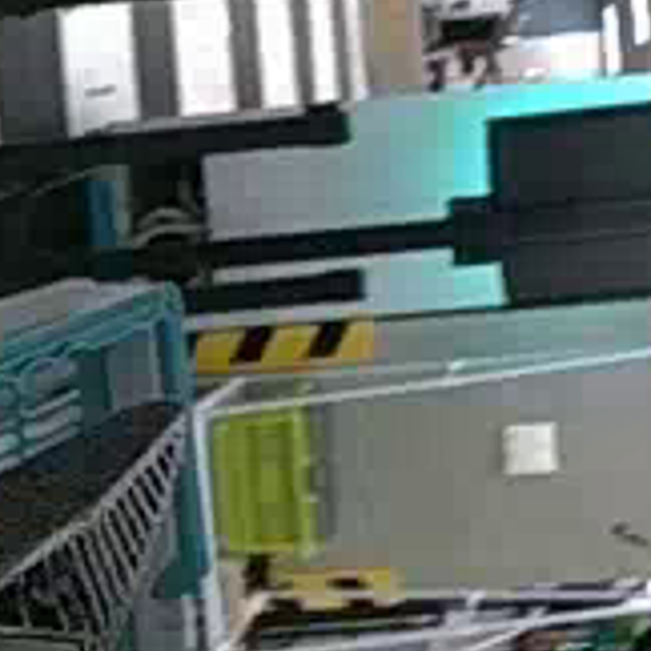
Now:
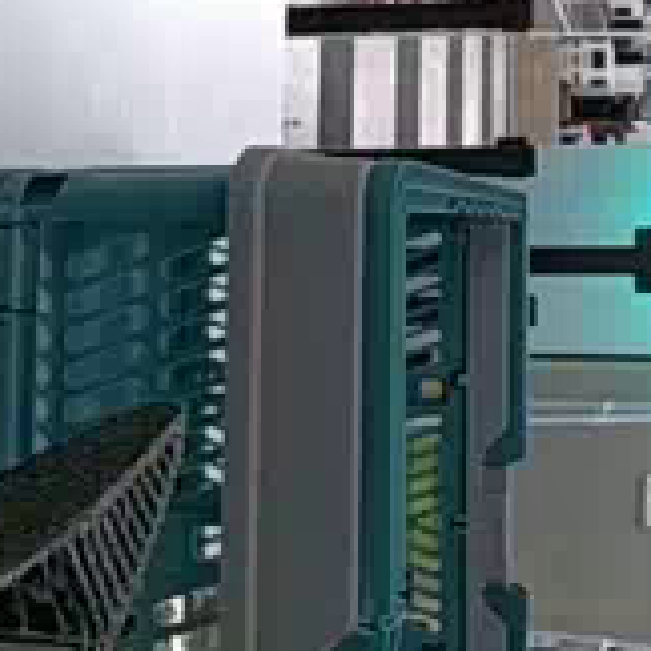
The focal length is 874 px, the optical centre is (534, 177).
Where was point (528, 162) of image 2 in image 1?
[341, 130]
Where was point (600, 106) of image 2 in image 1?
[467, 27]
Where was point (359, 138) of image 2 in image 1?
[190, 104]
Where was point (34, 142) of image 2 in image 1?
out of view
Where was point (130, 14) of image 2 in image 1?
out of view
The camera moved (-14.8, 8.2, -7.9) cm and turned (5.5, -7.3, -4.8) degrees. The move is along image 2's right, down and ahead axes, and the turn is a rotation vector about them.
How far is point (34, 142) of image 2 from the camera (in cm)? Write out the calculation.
In image 1: out of view, so can't triangulate
Depth ≈ 48.8 cm
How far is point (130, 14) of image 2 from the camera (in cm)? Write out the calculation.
In image 1: out of view, so can't triangulate
Depth ≈ 57.7 cm
